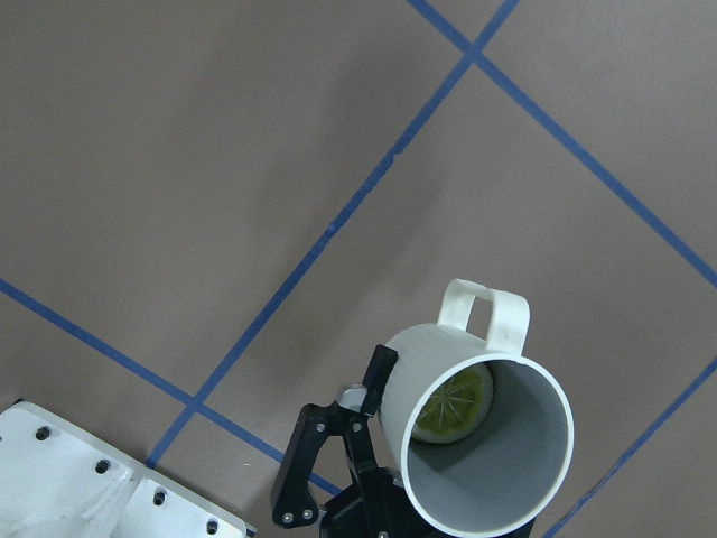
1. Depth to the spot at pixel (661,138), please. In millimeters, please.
461 mm.
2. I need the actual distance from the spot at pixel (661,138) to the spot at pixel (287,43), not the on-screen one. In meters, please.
About 0.335 m.
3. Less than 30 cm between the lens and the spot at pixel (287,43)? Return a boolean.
False
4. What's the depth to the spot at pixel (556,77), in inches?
17.3 in.
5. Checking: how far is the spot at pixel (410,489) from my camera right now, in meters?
Depth: 0.236 m.
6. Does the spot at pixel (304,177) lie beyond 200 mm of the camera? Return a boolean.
True
